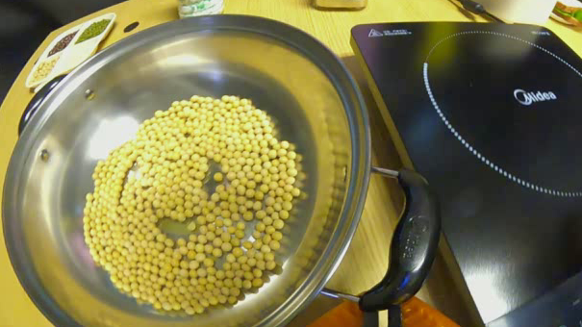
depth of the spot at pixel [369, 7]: 36.9 centimetres
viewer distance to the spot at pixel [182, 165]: 23.0 centimetres
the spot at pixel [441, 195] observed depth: 15.7 centimetres
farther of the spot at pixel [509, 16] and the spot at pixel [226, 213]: the spot at pixel [509, 16]
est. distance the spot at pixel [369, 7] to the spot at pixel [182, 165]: 33.9 centimetres
